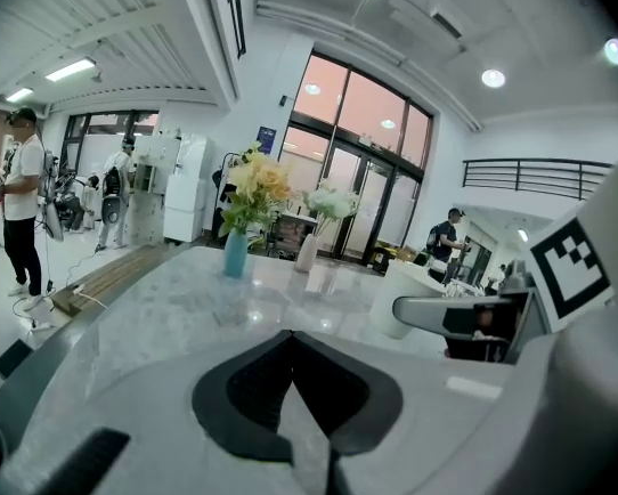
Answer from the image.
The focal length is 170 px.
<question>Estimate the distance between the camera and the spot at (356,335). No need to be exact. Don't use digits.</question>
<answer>one foot</answer>
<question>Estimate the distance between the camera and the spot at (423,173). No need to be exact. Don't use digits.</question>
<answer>thirteen feet</answer>
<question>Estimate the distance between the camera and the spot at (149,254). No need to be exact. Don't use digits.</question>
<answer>six feet</answer>
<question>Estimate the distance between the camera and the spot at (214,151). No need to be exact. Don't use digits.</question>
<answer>eight feet</answer>
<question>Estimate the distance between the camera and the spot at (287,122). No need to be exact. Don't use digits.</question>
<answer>nine feet</answer>
